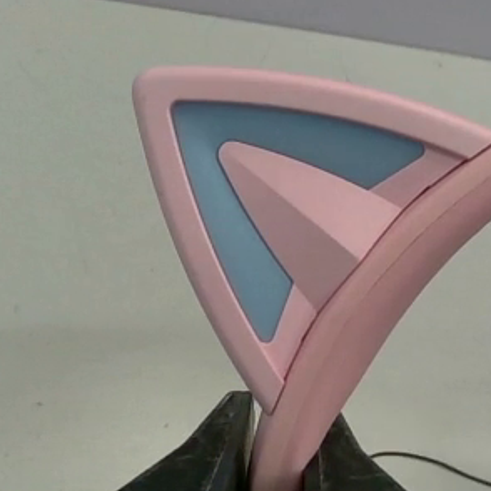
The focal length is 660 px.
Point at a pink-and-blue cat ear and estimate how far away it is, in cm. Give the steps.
Location: (283, 174)
Edge pixels: (143, 75), (361, 256)
Apparent size = √((361 - 143)² + (256 - 75)²) = 283 px
True size ≈ 4.0 cm
Distance from the camera = focal length · true size / apparent size = 660 · 4.0 / 283 = 9.3 cm
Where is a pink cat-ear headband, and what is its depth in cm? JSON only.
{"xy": [316, 199], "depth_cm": 9.7}
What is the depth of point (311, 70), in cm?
71.3
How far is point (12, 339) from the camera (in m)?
0.50
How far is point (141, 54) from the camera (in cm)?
65.4
